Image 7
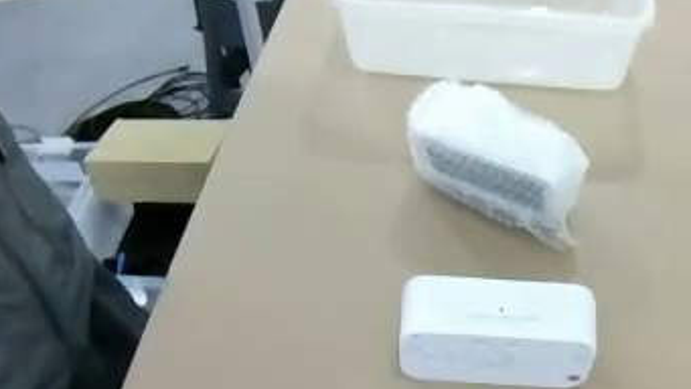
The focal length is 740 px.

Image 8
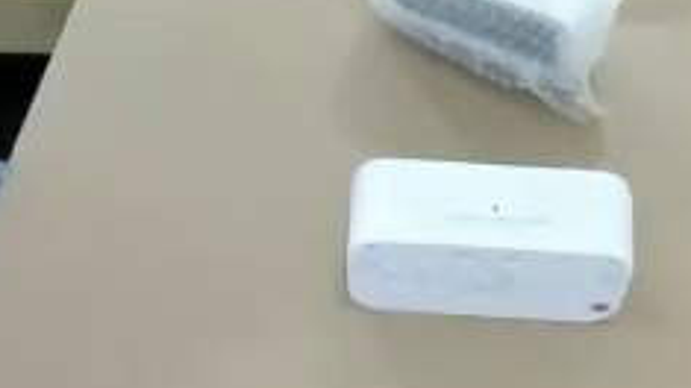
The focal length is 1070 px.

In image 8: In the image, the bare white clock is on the right.
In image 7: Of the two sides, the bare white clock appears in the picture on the right.
